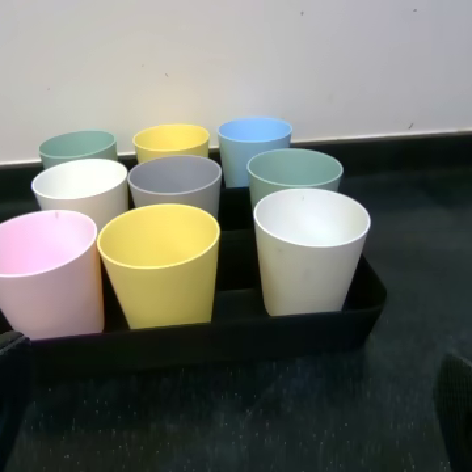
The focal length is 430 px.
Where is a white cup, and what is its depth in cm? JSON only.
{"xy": [314, 222], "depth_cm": 29.2}
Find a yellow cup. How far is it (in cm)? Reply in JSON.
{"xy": [159, 240], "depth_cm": 30.0}
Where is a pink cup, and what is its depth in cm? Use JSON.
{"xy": [33, 255], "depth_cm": 28.4}
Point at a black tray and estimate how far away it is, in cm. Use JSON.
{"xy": [243, 336], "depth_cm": 26.9}
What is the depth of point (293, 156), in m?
0.363
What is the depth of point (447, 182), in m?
0.500
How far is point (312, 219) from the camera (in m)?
0.292
